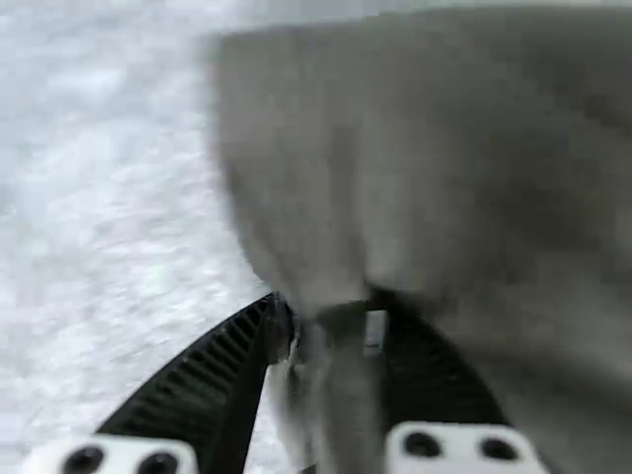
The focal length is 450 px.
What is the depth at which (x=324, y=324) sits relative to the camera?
0.389ft

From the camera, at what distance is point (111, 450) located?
0.237 ft

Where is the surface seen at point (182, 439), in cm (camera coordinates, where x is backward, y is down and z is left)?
(-7.9, 3.7, 2.1)

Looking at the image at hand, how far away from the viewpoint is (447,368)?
96 mm

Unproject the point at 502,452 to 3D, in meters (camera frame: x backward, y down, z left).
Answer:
(-0.075, 0.037, -0.033)

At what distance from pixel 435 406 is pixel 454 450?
1.2 centimetres

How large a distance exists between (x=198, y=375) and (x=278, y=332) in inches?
1.12

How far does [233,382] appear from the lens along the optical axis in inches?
3.66

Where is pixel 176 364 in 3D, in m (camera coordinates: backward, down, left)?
(-0.097, 0.029, 0.028)

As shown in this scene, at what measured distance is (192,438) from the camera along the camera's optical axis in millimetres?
80

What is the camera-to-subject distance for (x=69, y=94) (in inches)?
3.34

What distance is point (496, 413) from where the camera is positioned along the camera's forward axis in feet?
0.276

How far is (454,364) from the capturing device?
9.8 cm

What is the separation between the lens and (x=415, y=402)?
8.6cm
